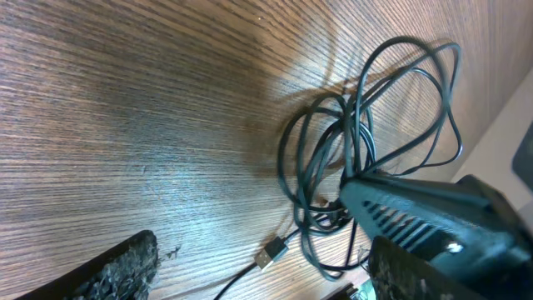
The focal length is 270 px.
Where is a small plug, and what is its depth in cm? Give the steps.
Position in the image: (275, 249)
Edges: (257, 263), (284, 243)
Size in the image = sqrt((284 - 257)**2 + (263 - 243)**2) = 34 px
Real size ~ 2.9 cm
Depth = focal length * real size / size in the image = 270 * 2.9 / 34 = 23.0 cm
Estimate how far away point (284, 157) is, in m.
0.180
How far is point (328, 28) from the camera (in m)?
0.146
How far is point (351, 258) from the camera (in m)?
0.464
